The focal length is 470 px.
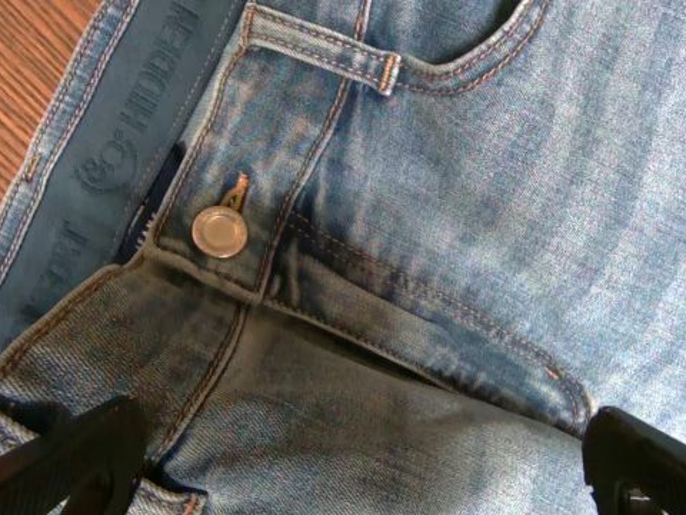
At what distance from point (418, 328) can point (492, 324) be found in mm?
28

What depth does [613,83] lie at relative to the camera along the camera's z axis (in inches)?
6.05

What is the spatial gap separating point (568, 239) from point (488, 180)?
0.119 feet

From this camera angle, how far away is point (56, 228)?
158mm

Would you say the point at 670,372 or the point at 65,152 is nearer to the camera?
the point at 65,152

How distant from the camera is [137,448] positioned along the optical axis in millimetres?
95

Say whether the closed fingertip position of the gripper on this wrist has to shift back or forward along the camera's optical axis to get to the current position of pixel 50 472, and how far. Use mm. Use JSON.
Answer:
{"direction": "back", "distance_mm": 25}

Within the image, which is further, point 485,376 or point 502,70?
point 485,376

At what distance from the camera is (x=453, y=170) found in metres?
0.160

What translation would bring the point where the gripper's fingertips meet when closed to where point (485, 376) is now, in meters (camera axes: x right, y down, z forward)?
(0.052, 0.013, 0.085)

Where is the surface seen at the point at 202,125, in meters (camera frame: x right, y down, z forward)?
(-0.047, -0.044, 0.158)

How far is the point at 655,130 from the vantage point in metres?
0.156

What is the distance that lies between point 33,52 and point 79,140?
0.035m

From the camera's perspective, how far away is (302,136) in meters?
0.160

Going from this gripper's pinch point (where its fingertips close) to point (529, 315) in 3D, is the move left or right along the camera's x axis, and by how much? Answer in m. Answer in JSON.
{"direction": "right", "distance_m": 0.066}

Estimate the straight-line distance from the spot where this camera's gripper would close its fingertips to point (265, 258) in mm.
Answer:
87

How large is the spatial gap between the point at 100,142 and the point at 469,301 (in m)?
0.138

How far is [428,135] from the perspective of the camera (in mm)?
159

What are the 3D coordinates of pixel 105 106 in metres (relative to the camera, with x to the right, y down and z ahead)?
(-0.076, -0.049, 0.153)

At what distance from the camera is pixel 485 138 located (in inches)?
6.17

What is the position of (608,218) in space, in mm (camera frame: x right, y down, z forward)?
(95, -14, 160)

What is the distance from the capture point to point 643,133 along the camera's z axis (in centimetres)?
15.6

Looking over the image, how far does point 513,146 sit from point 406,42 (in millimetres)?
51

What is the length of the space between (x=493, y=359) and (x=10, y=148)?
19.0 cm
